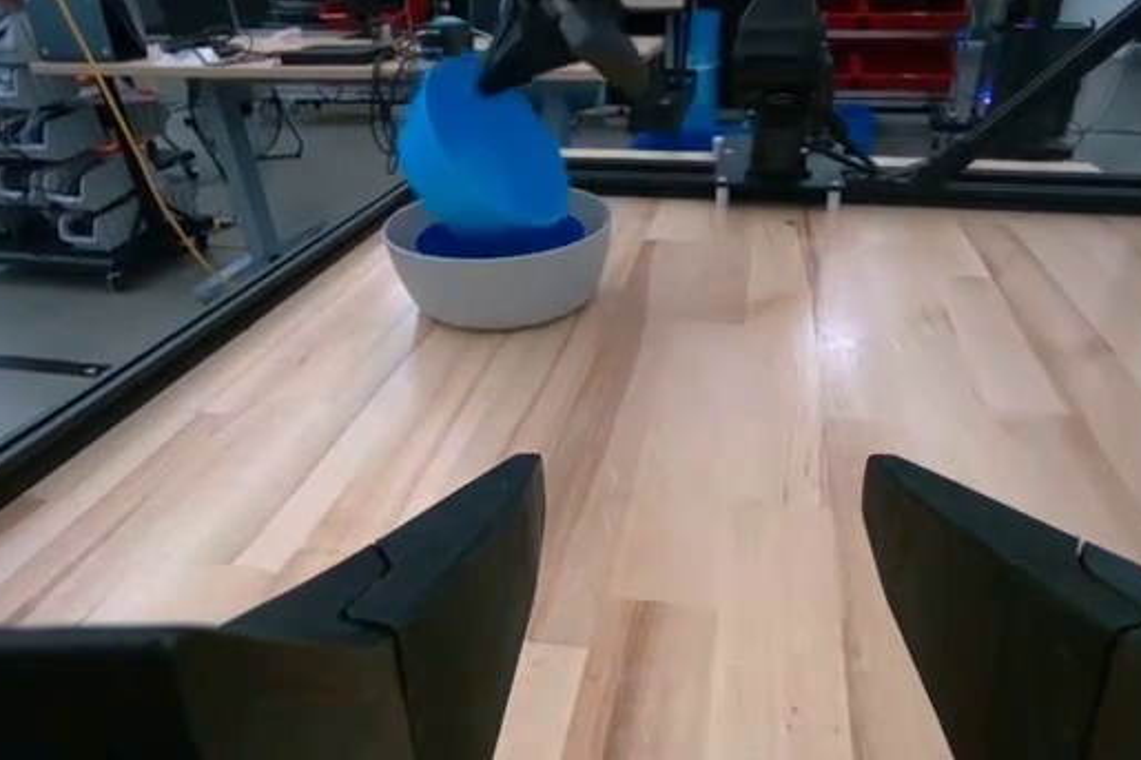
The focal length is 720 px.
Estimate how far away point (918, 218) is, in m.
0.677
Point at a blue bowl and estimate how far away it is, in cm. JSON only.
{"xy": [484, 162], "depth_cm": 47.0}
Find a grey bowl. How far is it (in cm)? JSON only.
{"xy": [508, 293], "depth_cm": 47.1}
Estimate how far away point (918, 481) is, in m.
0.093
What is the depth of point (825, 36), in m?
0.642
